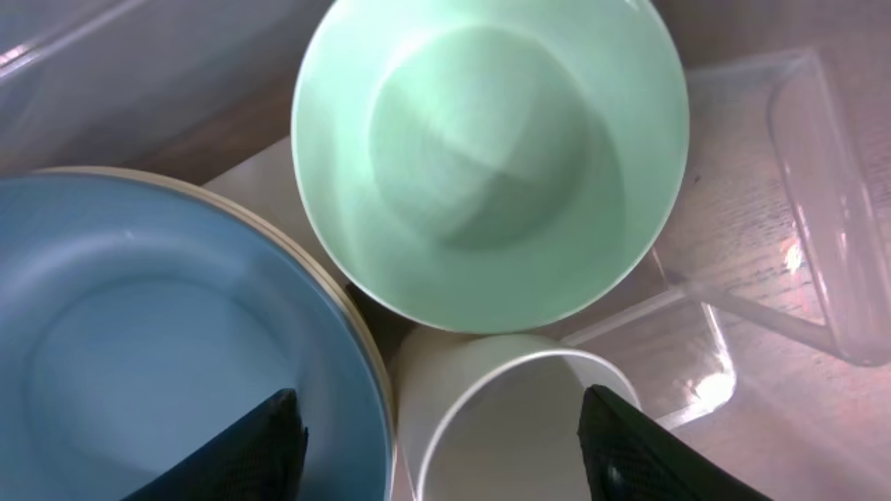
Measuring x from the photo's centre, increasing to the right, is the blue bowl at (x=174, y=317)'s horizontal error positive or negative? Negative
If this photo were printed on thin paper and viewed from the printed side, on which side would the blue bowl at (x=174, y=317) be: left or right? Left
